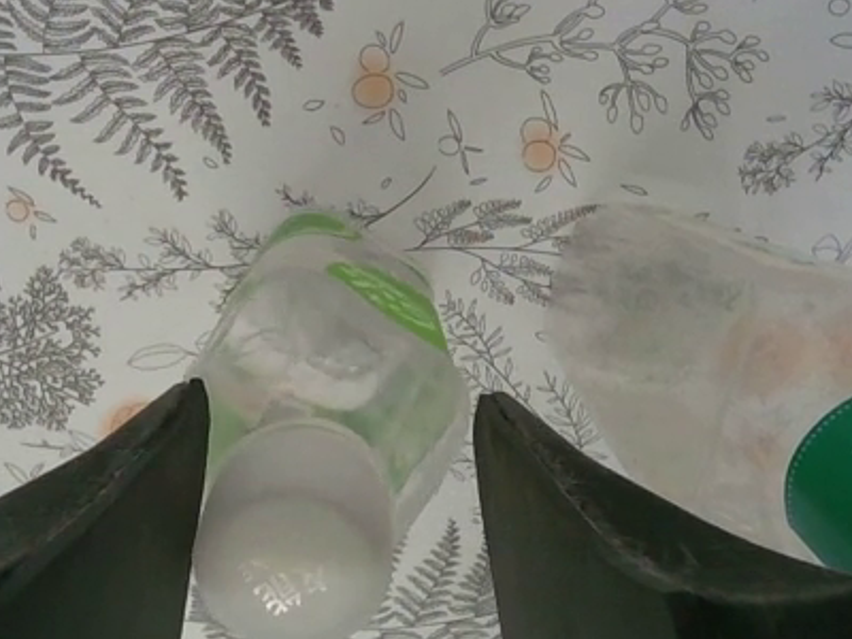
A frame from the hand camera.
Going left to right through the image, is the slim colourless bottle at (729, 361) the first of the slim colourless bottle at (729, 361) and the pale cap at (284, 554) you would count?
no
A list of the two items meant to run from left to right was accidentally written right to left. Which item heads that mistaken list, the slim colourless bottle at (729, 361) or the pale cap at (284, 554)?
the slim colourless bottle
